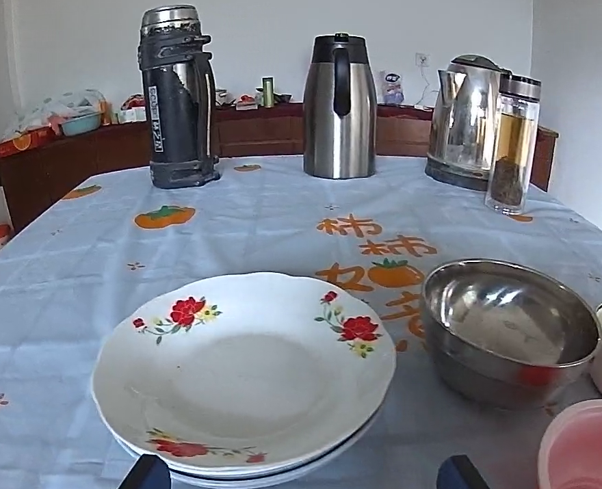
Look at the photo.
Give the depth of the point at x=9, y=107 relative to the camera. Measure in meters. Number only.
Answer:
2.51
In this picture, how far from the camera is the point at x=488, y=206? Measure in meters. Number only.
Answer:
0.62
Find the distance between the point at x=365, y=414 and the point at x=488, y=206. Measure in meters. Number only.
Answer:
0.53
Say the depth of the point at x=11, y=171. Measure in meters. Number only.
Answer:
2.33
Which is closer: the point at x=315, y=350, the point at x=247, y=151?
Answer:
point at x=315, y=350
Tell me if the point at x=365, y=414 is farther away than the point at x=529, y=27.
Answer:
No
